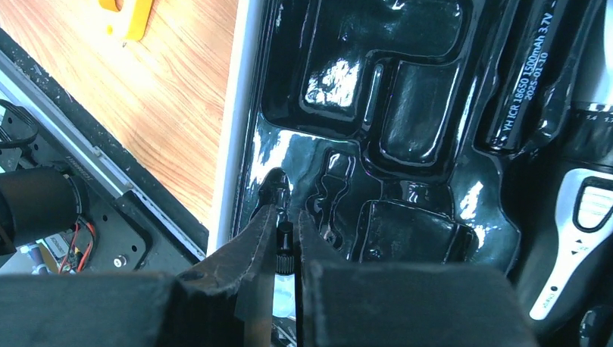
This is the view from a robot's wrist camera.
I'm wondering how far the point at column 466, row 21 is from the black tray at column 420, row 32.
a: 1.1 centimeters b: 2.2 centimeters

b

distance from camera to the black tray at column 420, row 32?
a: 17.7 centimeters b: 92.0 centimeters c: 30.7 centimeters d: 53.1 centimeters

a

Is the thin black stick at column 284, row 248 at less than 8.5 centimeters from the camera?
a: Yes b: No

b

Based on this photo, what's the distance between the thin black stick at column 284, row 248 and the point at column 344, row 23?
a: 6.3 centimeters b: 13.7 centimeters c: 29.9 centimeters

b

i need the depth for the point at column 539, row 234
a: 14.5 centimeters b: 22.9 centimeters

a

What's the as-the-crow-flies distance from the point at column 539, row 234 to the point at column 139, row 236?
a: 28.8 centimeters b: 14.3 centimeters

a

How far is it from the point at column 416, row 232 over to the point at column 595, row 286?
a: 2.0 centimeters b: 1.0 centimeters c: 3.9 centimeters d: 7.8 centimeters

d

